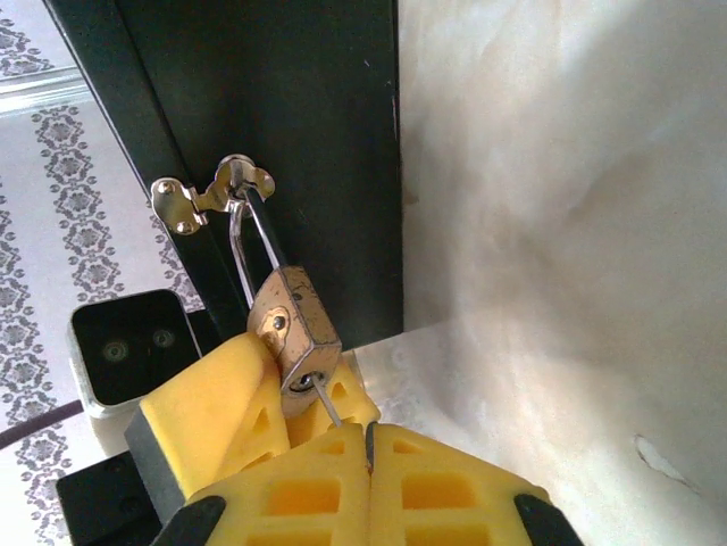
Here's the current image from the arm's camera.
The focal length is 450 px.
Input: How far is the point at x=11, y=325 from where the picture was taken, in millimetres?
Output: It's roughly 674 millimetres from the lens.
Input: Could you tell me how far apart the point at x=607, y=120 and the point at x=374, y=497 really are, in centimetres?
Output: About 6.5 centimetres.
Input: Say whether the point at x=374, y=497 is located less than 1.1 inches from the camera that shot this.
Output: no
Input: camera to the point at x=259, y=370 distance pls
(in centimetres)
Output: The camera is 10.3 centimetres from the point at x=259, y=370.
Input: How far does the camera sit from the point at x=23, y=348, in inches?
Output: Looks like 26.5 inches.
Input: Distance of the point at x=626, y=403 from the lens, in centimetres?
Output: Somewhere near 8.0 centimetres.
